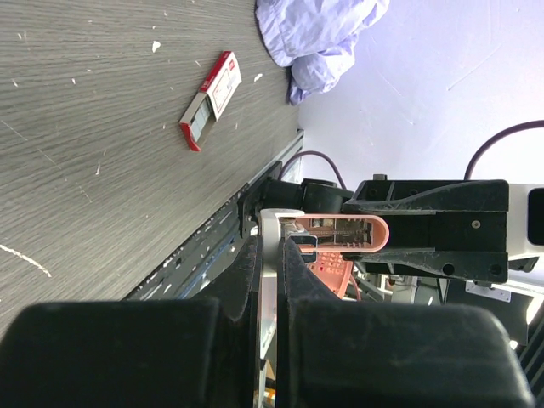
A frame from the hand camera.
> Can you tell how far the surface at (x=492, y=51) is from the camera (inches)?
25 in
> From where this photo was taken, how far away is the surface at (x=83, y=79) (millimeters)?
198 mm
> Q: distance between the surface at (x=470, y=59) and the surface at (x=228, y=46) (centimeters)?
55 cm
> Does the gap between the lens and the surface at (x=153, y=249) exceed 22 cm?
Yes
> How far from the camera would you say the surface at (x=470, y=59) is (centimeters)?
66 cm
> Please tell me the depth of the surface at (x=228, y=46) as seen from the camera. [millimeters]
364 mm
